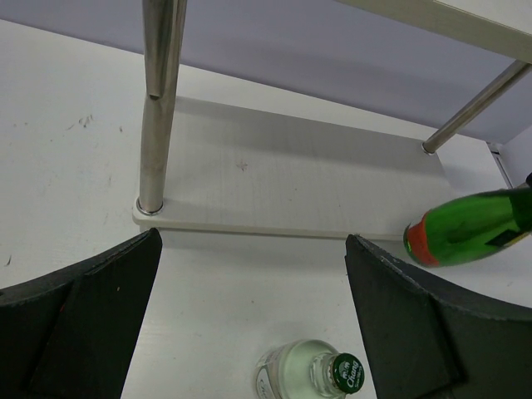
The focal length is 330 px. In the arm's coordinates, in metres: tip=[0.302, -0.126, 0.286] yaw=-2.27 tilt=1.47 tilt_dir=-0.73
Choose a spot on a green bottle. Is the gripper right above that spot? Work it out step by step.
Green bottle: pixel (468, 229)
Where the gripper would land: (177, 342)
Offset right in the picture ≈ 0.251 m
Offset up in the picture ≈ 0.093 m
Picture right, in the arm's axes = (cos(yaw), sin(yaw)) = (cos(-2.27), sin(-2.27)) = (-0.644, -0.765)
Picture up, in the arm's axes = (-sin(yaw), cos(yaw)) = (0.765, -0.644)
Move = offset right × picture right + offset up × picture up = 0.251 × (-0.644, -0.765) + 0.093 × (0.765, -0.644) = (-0.090, -0.252) m
Goal = tip + move = (0.302, -0.126) + (-0.090, -0.252) = (0.212, -0.378) m
Length of the move = √((-0.090)² + (-0.252)²) = 0.268 m
Lined up (within 0.02 m)? 0.268 ≥ 0.02, so no
